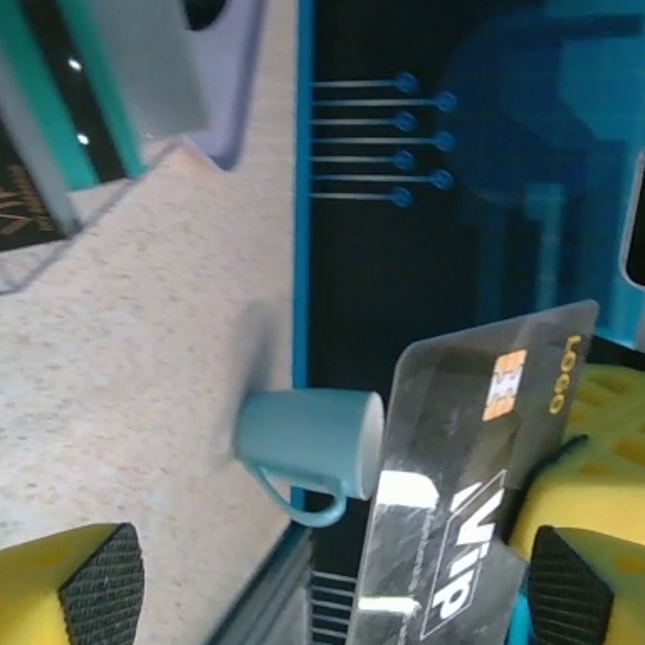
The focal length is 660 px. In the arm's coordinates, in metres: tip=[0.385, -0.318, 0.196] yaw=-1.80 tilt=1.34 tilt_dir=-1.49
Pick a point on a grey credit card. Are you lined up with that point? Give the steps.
Grey credit card: pixel (481, 402)
Spot straight below the gripper: (334, 558)
Error right in the picture ≈ 0.017 m
Error up in the picture ≈ 0.019 m
Picture right, in the arm's axes = (cos(yaw), sin(yaw)) = (cos(-1.80), sin(-1.80)) = (-0.227, -0.974)
Picture up, in the arm's axes = (-sin(yaw), cos(yaw)) = (0.974, -0.227)
Move = error right × picture right + error up × picture up = 0.017 × (-0.227, -0.974) + 0.019 × (0.974, -0.227) = (0.015, -0.021) m
Target = tip + move = (0.385, -0.318) + (0.015, -0.021) = (0.400, -0.339) m
Distance to move = √(0.015² + (-0.021)²) = 0.026 m
Lined up (within 0.02 m)? 0.026 ≥ 0.02, so no
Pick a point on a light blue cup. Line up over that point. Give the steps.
Light blue cup: pixel (301, 437)
Spot straight below the gripper: (334, 558)
Error right in the picture ≈ 0.370 m (measured parallel to the ground, though from here the point appears left of the landing spot)
Error up in the picture ≈ -0.124 m (measured parallel to the ground, though from here the point appears above the landing spot)
Picture right, in the arm's axes = (cos(yaw), sin(yaw)) = (cos(-1.80), sin(-1.80)) = (-0.227, -0.974)
Picture up, in the arm's axes = (-sin(yaw), cos(yaw)) = (0.974, -0.227)
Move = error right × picture right + error up × picture up = 0.370 × (-0.227, -0.974) + (-0.124) × (0.974, -0.227) = (-0.205, -0.332) m
Target = tip + move = (0.385, -0.318) + (-0.205, -0.332) = (0.180, -0.650) m
Distance to move = √((-0.205)² + (-0.332)²) = 0.390 m
Lined up to begin with (within 0.02 m)? 0.390 ≥ 0.02, so no
